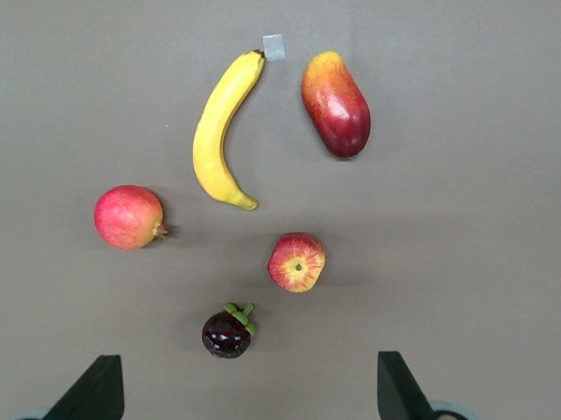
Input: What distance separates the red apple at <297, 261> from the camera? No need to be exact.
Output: The range from the camera to the red apple at <297, 261> is 50 cm.
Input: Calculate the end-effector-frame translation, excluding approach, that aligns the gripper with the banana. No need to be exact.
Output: In its own frame, the gripper should go toward the banana by 4 cm left and 17 cm up.
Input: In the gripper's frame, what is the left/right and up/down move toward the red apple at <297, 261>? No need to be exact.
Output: To line the gripper up with the red apple at <297, 261> in its own frame, it should move 3 cm right and 4 cm down.
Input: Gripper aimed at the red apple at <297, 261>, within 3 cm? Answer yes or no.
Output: no
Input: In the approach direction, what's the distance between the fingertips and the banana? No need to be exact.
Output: The approach depth from the fingertips to the banana is about 35 cm.
